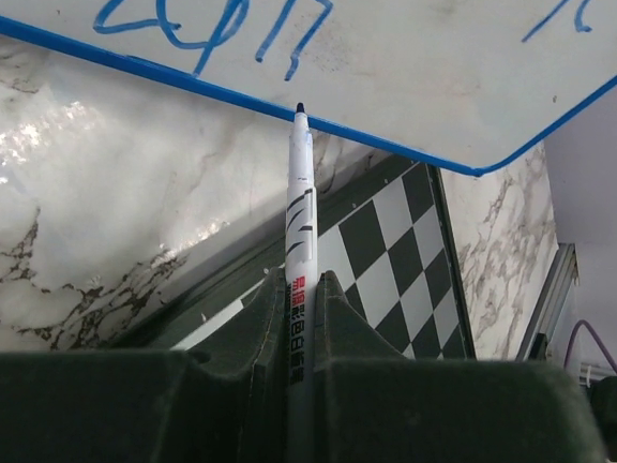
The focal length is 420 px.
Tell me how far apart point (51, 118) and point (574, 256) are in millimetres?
808

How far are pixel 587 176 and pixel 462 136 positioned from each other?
55.0 centimetres

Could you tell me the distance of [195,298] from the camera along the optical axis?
6.47 inches

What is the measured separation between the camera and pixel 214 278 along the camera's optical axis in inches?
6.75

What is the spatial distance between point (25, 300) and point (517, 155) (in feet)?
0.766

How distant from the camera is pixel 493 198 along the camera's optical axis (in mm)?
450

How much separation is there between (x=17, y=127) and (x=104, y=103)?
1.18 inches

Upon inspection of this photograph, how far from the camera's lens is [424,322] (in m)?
0.297

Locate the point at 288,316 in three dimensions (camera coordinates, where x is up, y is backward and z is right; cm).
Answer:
(-2.0, -9.9, -0.5)

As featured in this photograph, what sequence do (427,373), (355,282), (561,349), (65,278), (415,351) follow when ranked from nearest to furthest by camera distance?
(427,373) < (65,278) < (355,282) < (415,351) < (561,349)

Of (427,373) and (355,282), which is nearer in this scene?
(427,373)

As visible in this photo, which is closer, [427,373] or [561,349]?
[427,373]

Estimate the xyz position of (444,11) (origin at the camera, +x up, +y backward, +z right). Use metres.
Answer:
(0.074, -0.137, 0.045)

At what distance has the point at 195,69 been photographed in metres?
0.142

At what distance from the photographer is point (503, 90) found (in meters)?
0.177

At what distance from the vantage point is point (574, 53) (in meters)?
0.165

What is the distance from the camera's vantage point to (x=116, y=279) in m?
0.162

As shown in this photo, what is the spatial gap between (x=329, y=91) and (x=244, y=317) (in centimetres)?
10.1

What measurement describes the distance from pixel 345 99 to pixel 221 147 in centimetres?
6.4

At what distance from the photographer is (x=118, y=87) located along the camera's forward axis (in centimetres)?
16.0

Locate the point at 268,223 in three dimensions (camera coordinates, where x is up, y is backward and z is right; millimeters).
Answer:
(4, -217, -20)

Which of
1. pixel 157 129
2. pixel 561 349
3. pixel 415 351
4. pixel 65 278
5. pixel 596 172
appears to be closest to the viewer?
pixel 65 278

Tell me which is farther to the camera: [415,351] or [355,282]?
[415,351]
